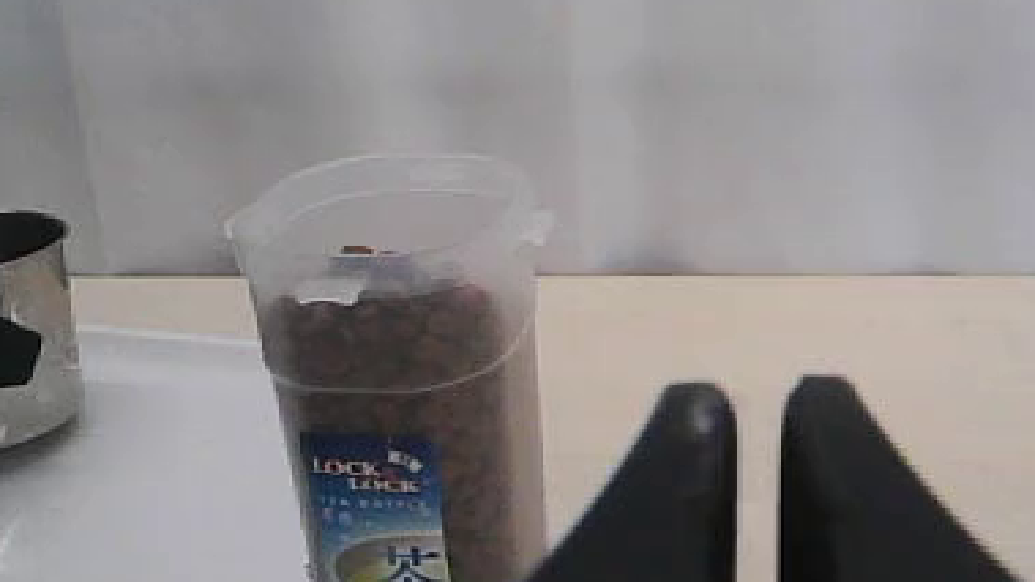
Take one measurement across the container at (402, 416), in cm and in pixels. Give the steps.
Physical size ≈ 7.0 cm
Edge pixels: (289, 448), (536, 393)
Size in the image = √((536 − 289)² + (448 − 393)²) = 253 px
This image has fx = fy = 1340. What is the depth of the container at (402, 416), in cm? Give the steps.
Depth = focal length × physical size / size in the image = 1340 × 7.0 / 253 = 37.1 cm
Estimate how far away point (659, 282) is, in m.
0.745
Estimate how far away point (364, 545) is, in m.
0.382
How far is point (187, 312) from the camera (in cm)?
71.9
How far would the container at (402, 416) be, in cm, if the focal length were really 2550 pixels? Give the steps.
Depth = focal length × physical size / size in the image = 2550 × 7.0 / 253 = 70.6 cm
